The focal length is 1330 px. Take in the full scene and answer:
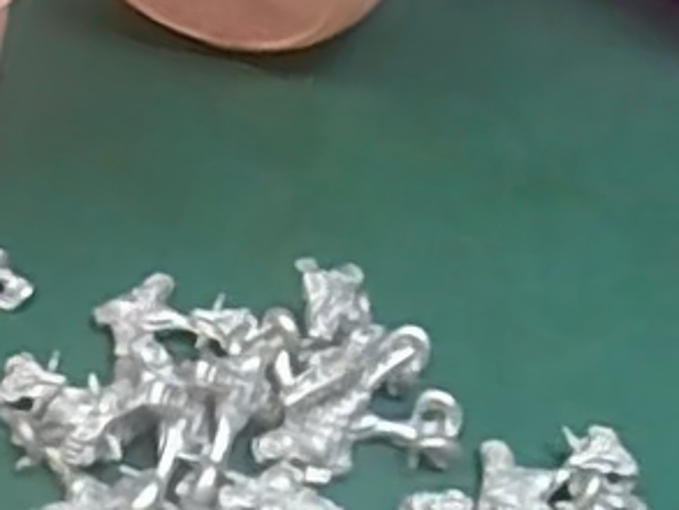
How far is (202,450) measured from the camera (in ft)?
1.070

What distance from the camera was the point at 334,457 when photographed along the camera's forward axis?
33.6 centimetres

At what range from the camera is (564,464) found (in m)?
0.341

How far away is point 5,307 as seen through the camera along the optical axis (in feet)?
1.193

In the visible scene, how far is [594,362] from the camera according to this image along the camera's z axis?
1.254ft

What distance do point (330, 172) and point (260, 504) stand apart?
0.139 meters

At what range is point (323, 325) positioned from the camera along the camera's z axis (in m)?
0.346

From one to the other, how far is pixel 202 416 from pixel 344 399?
35mm

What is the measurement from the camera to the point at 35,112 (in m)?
0.427

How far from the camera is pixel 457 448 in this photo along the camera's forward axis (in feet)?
1.131

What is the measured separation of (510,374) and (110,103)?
0.162 metres

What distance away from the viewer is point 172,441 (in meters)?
0.323

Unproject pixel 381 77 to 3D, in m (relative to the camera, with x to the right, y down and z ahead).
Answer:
(0.014, -0.062, 0.462)

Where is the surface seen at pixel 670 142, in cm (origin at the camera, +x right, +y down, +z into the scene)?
(11.2, -3.9, 45.8)

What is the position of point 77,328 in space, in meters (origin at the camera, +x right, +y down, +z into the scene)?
(-0.072, 0.020, 0.361)

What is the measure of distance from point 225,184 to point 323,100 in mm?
54
